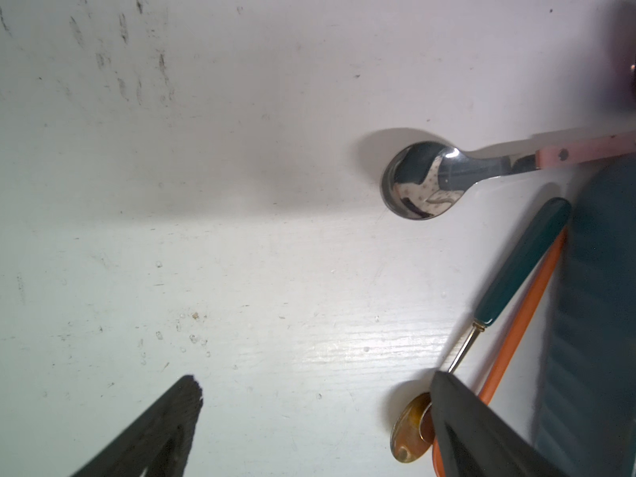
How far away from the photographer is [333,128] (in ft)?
0.506

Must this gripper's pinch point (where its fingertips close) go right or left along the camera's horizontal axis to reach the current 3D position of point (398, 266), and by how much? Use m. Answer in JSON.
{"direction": "right", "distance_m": 0.050}

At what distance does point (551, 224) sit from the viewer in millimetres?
156

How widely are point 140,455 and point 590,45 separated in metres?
0.262

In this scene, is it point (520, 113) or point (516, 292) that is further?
point (516, 292)

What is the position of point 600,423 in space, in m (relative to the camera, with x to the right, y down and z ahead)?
(0.147, 0.090, 0.138)

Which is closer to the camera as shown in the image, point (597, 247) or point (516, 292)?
point (597, 247)

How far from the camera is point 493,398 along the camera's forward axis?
0.188 metres

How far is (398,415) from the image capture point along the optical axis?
18.9 cm

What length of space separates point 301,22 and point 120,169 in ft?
0.427

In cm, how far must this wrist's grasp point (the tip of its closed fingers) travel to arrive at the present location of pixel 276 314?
8.3

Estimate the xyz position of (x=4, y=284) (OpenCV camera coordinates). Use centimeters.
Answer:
(-19.5, 2.7, 16.8)

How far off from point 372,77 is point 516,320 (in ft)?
0.557

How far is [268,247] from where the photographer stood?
16.6 cm

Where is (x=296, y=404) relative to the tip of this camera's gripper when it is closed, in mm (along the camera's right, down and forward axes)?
(-16, 58, 91)

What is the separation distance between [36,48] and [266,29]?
12.7 centimetres

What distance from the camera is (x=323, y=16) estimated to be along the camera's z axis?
14.4 centimetres

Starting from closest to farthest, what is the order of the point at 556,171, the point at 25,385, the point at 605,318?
the point at 605,318 < the point at 556,171 < the point at 25,385

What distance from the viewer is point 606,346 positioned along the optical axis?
0.136 meters

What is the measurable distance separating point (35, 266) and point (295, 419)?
190mm

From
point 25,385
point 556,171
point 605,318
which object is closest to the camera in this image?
point 605,318

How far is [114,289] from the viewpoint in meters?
0.170

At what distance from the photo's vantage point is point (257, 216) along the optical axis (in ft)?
0.533

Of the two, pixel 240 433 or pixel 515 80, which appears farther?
pixel 240 433

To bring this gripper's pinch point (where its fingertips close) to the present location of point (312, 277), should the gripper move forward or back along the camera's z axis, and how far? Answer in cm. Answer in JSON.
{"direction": "forward", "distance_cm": 7.4}

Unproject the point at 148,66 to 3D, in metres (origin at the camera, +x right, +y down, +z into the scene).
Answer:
(-0.095, -0.089, 0.148)

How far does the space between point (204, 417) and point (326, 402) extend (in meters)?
0.085
